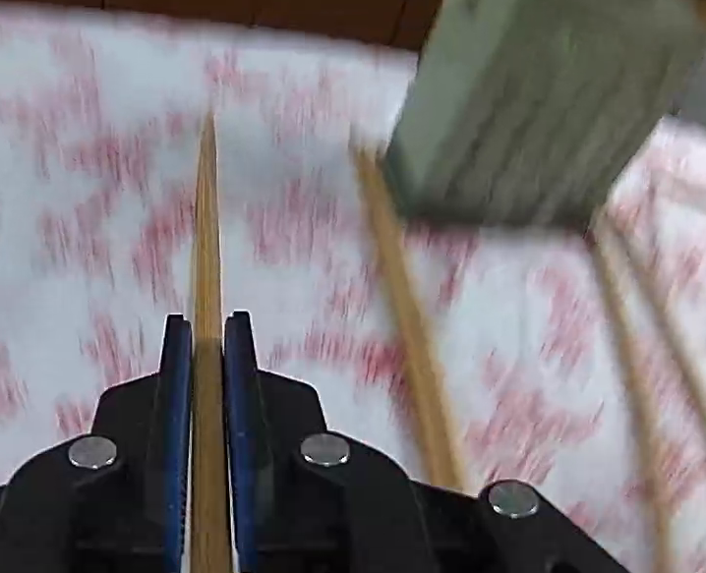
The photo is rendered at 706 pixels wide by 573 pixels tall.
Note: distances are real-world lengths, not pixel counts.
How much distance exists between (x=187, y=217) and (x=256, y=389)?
0.174m

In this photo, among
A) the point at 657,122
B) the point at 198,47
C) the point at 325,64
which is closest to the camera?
the point at 657,122

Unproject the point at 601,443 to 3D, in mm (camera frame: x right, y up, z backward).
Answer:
(113, -72, -250)

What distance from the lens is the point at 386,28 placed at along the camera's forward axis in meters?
1.464

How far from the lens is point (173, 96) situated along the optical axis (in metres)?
0.294

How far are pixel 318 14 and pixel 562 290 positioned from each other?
128.9 cm

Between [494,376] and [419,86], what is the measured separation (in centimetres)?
13.5

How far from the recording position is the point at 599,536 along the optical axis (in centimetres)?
22.1

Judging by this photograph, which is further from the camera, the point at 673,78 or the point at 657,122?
the point at 657,122

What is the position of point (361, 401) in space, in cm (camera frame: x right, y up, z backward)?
(0.4, -4.3, -22.6)

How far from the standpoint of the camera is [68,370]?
0.626ft

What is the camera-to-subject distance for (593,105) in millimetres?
256

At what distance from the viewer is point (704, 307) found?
1.120 feet

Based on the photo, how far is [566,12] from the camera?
20.7 cm

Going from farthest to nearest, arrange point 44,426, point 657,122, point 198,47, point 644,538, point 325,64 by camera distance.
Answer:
point 325,64 → point 198,47 → point 657,122 → point 644,538 → point 44,426

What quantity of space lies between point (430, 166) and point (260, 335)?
0.109m

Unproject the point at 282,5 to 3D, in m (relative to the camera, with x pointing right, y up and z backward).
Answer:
(-0.152, 0.674, -1.346)

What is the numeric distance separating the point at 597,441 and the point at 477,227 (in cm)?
12.5

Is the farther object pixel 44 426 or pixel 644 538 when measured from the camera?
pixel 644 538

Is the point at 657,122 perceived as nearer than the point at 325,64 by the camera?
Yes

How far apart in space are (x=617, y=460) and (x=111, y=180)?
0.259 meters

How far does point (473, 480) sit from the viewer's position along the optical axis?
220 mm

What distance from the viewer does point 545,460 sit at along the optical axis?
0.236 meters
